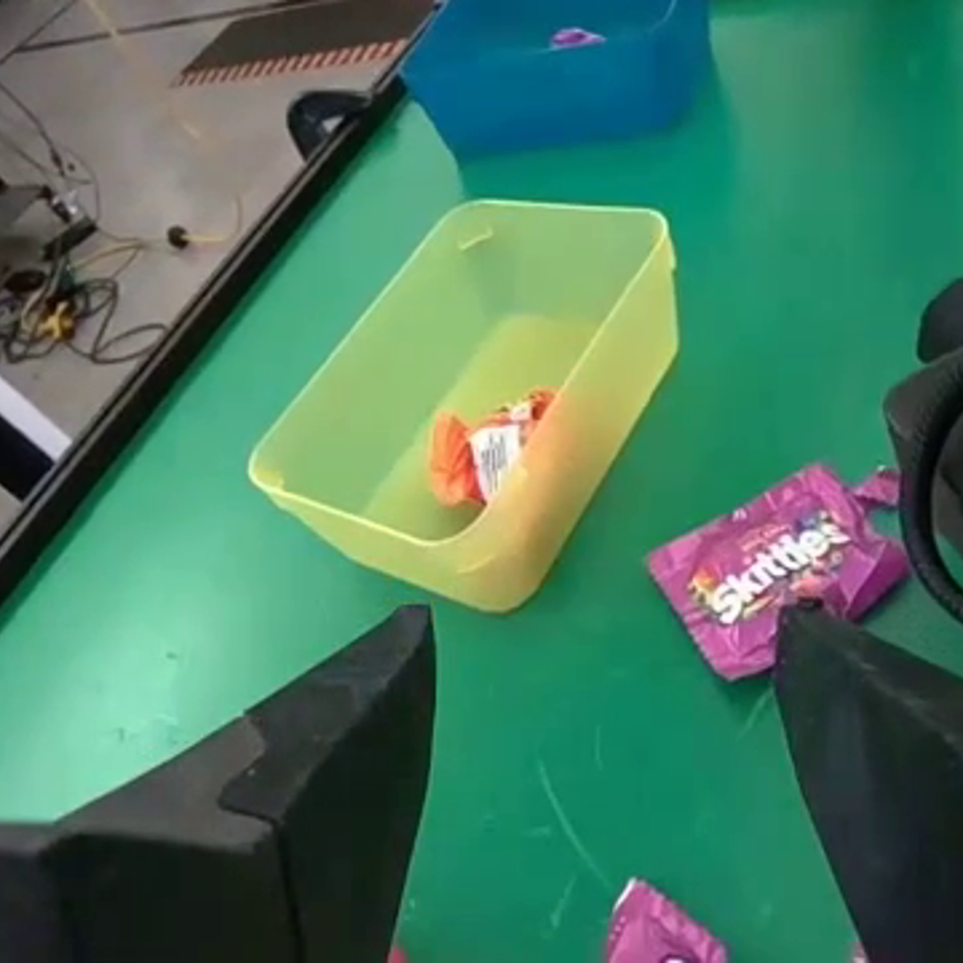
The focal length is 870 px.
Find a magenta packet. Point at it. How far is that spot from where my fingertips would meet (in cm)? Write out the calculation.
Where the fingertips would meet: at (609, 641), depth: about 11.0 cm
Magenta packet: at (798, 547), depth: about 31.7 cm
Ahead = object depth - fingertip depth = 31.7 - 11.0 = 20.7 cm
Right of the fingertips: about 8.9 cm
Down from the fingertips: about 0.2 cm
Straight-line distance = sqrt(ahead^2 + right^2 + down^2) = sqrt(20.7^2 + 8.9^2 + 0.2^2) = 22.5 cm
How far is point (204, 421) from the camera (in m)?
0.518
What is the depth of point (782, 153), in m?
0.481
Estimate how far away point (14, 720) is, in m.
0.420
